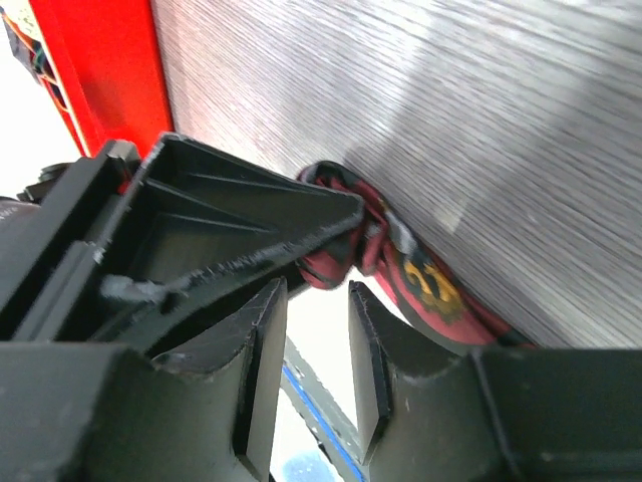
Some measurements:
[request] Given point [145, 284] and point [284, 318], return the one closer to the camera.
[reply] point [145, 284]
[request] What's farther from the viewpoint: point [326, 310] or point [13, 248]?
[reply] point [326, 310]
[request] Am I right that point [156, 227] is closer to the camera than point [39, 262], or not? Write 1 for yes and 0 for no.
[reply] 0
[request] What's the as-the-crow-flies distance from point [69, 179] to point [13, 248]? In inches, please. Round it.
[reply] 1
